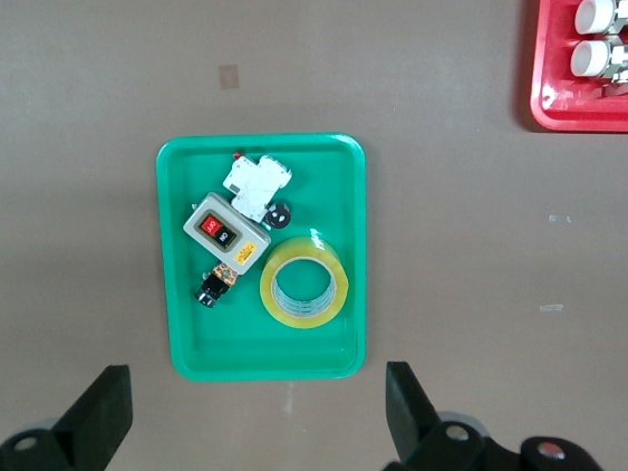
Question: If the camera wanted to lean toward the red tray at (566, 102), which way would it lean, right or left?
[a] left
[b] right
Answer: [b]

Question: Suppose the green tray at (229, 342) exactly fills one box and the tape exactly fills another. Which box holds the green tray at (229, 342), the smaller box or the bigger box?
[a] the bigger box
[b] the smaller box
Answer: [a]

Question: For the red tray at (566, 102) to come late in a sideways sweep across the picture, which side should the sweep start on, right or left?
[a] left
[b] right
Answer: [a]

Question: Suppose you set the green tray at (229, 342) and the tape one over the other. Which one could fully conceal the other beneath it, the tape or the green tray at (229, 342)?
[a] the tape
[b] the green tray
Answer: [b]

